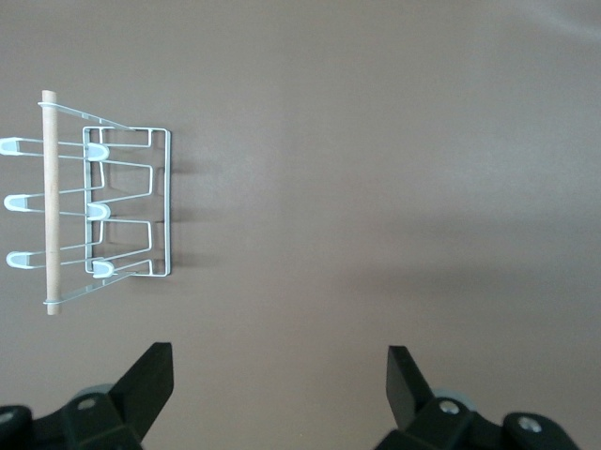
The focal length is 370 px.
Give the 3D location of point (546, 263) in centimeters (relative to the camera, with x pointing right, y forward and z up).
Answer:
(37.1, 55.2, -5.3)

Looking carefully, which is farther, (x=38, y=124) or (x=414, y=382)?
(x=38, y=124)

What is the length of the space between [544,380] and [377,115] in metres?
0.488

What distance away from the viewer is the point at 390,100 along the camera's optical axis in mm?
541

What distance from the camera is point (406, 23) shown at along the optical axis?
0.531 m

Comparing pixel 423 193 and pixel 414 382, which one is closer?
pixel 414 382

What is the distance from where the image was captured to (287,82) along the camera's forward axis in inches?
21.45

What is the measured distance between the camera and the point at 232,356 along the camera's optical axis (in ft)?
1.921

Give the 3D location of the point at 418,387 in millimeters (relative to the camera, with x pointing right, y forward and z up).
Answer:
(37, 117, -52)

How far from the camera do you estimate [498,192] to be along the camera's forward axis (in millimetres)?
546

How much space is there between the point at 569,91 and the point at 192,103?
55.9cm

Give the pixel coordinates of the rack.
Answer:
(103,202)

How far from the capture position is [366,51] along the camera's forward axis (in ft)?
1.759

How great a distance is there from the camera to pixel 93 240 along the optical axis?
57.5 centimetres

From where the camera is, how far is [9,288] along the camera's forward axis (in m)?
0.591

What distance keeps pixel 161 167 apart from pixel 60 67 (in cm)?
22.0

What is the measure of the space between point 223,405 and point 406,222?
417mm
